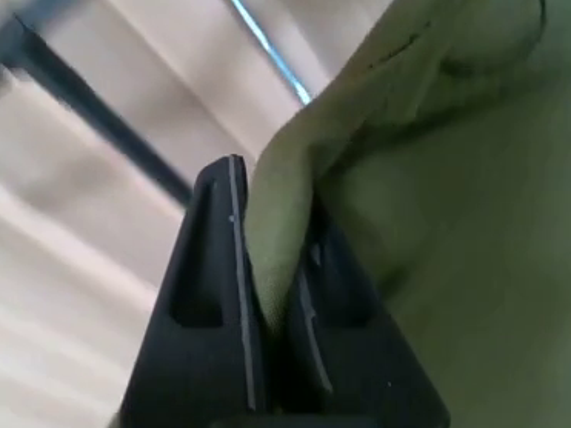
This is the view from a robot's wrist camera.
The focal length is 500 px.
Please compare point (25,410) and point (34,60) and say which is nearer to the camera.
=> point (34,60)
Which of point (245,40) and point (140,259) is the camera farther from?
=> point (140,259)
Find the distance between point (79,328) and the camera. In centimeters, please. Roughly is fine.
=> 83
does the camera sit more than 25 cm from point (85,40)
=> Yes.
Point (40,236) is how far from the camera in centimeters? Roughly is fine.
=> 66
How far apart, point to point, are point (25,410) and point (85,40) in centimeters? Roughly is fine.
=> 80
